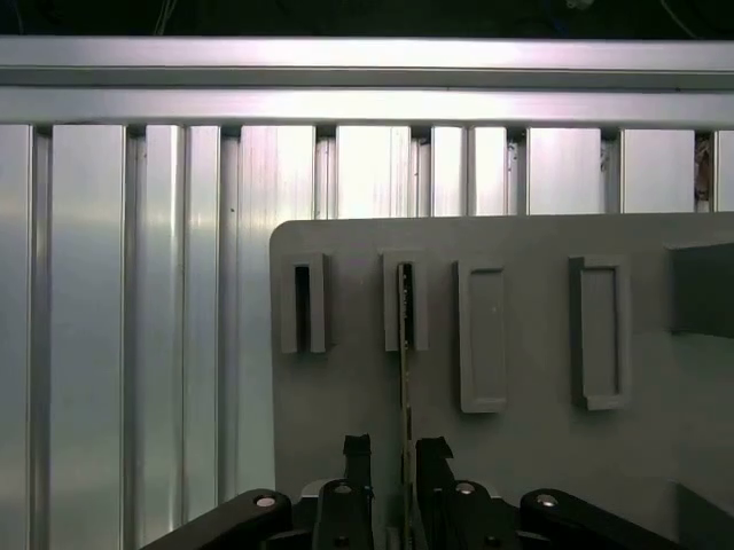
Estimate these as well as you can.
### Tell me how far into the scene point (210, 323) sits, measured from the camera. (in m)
Approximately 0.191 m

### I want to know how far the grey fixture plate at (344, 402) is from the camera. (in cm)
Approximately 18.0 cm

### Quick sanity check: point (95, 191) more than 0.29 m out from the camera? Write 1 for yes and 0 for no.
0

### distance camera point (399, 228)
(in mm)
Approximately 180 mm

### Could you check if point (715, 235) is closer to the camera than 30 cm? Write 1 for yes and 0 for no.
1

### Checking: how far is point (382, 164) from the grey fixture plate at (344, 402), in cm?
Approximately 9.9 cm

